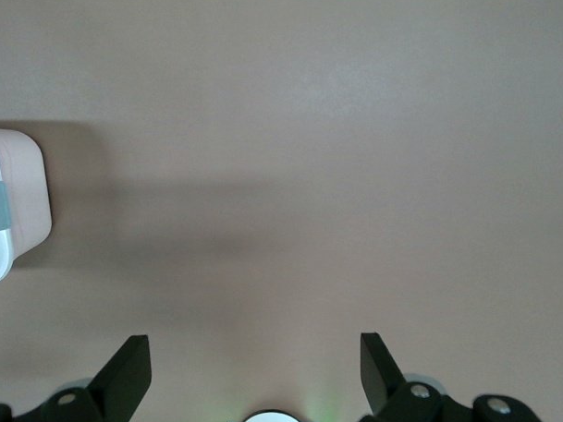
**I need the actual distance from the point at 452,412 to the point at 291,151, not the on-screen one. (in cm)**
50.2

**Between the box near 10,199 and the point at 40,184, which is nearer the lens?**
box near 10,199

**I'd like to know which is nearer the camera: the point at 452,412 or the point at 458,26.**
point at 452,412

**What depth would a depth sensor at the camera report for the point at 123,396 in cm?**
12.4

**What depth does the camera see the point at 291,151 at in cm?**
57.8

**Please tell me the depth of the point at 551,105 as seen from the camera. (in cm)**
55.5

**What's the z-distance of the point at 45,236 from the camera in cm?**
60.1

